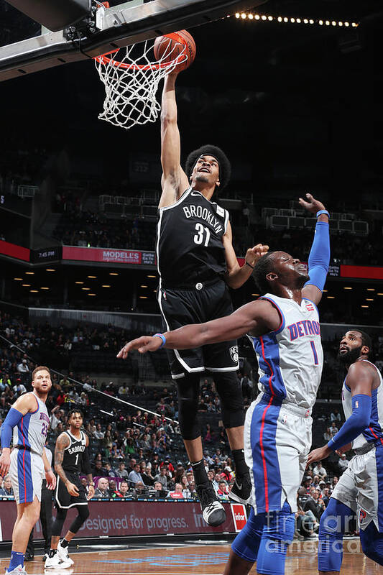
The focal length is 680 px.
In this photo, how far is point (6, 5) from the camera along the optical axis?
439 centimetres

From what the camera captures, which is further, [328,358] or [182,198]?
[328,358]

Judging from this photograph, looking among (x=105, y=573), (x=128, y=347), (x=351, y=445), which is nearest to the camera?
(x=128, y=347)

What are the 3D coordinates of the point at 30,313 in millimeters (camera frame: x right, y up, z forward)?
(-7331, -1162, 31141)

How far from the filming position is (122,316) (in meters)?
32.1

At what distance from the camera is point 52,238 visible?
30.1 metres

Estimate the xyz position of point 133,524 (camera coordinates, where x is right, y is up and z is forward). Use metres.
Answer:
(-1.15, -4.67, 13.48)

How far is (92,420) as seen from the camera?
18969 mm

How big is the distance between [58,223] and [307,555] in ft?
72.1

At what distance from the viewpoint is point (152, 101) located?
512 cm

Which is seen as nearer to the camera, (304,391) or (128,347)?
(128,347)

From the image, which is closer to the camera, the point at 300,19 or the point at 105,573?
the point at 105,573

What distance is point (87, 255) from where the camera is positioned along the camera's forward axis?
29141 mm

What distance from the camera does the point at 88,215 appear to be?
3105 centimetres

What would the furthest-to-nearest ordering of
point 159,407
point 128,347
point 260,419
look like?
1. point 159,407
2. point 260,419
3. point 128,347

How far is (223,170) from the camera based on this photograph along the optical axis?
4.75 meters

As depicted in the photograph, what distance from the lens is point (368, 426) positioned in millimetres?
6176

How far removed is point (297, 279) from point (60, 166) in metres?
29.9

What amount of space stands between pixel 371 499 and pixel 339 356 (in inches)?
50.5

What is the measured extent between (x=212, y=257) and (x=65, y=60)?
1594mm

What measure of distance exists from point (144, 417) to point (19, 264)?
1140 cm

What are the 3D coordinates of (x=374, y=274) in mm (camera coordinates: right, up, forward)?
(8300, 572, 31094)

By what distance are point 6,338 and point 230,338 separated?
23.1 m
